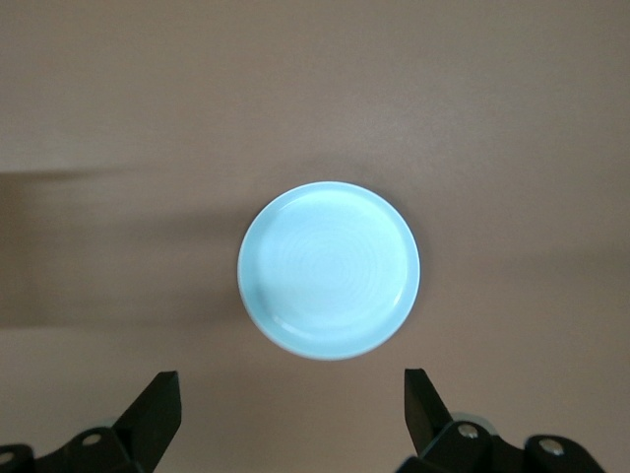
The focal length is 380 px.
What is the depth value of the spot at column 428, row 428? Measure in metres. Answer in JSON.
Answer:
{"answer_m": 0.115}
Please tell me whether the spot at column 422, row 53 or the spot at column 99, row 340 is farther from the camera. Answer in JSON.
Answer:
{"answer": "spot at column 99, row 340"}
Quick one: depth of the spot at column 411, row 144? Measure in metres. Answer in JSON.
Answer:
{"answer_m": 0.379}
